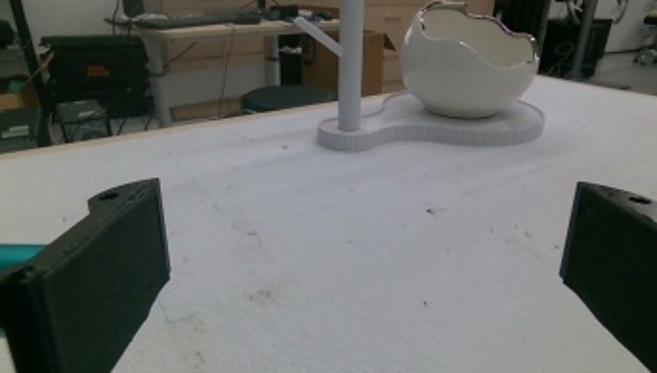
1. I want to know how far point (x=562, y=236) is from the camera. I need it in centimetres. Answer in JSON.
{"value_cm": 24.7}
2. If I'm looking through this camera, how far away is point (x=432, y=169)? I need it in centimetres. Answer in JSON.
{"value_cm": 33.4}
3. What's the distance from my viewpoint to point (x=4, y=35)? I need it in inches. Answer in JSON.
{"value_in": 82.9}
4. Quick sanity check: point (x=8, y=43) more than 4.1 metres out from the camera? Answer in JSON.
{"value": false}
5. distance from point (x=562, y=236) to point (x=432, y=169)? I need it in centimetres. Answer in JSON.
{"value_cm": 11.2}
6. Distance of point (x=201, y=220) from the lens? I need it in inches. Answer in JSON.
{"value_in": 10.1}
